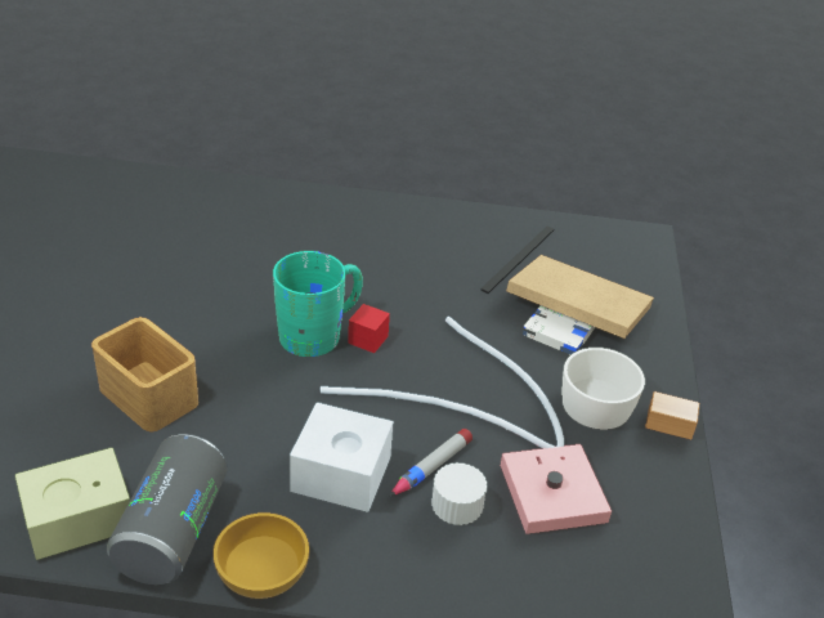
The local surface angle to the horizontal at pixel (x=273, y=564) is 0 degrees.
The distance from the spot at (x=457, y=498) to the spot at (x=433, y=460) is 7 cm.
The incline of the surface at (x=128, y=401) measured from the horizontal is 90 degrees.
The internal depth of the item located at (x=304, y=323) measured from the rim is 9 cm.
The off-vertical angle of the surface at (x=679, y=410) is 89 degrees.
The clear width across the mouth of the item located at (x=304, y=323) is 7 cm.
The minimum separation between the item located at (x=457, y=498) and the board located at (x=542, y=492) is 3 cm.
